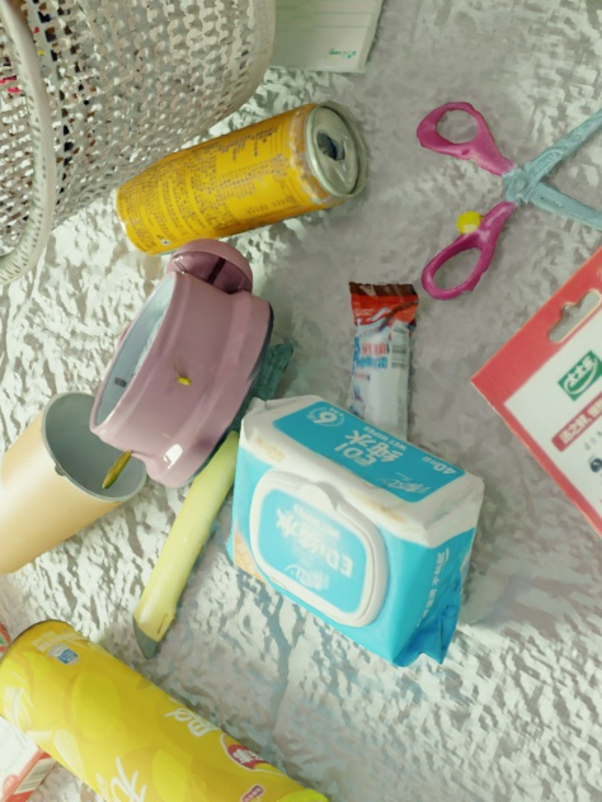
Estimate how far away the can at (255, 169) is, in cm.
67.3
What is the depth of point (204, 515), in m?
0.671
